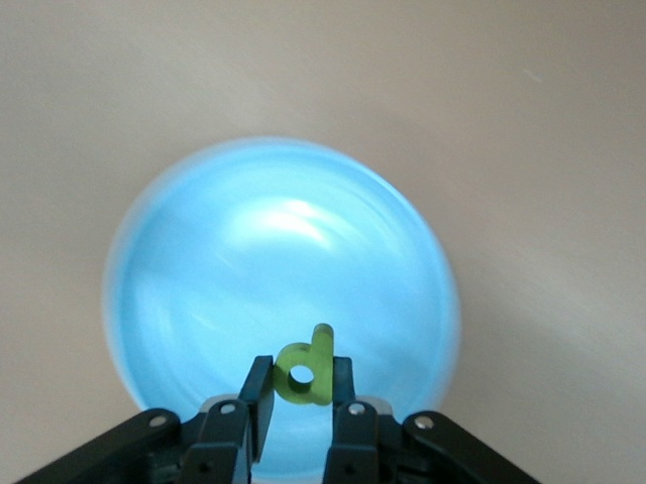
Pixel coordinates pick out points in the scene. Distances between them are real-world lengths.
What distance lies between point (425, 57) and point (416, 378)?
0.623 feet

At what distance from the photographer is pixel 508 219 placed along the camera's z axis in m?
0.234

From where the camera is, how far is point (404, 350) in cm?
23.7

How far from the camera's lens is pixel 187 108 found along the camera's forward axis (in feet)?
0.781

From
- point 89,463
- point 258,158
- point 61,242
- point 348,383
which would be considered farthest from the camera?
point 61,242

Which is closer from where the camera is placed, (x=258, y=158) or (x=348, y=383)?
(x=348, y=383)

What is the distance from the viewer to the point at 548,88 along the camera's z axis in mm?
225

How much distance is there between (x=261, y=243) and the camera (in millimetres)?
240

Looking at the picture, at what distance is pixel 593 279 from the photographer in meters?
0.235

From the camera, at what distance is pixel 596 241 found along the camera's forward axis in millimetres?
232

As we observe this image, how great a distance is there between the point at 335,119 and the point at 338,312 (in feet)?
0.383

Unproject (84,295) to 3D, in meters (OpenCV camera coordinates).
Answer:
(-0.158, 0.033, 0.254)

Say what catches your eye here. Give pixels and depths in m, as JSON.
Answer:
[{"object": "blue plate", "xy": [274, 273], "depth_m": 0.241}]

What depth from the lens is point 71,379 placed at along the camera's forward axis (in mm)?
261

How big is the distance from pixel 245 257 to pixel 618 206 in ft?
0.738

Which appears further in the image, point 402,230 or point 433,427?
point 402,230

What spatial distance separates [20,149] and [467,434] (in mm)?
294

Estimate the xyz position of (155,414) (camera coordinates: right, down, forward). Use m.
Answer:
(-0.049, 0.048, 0.111)
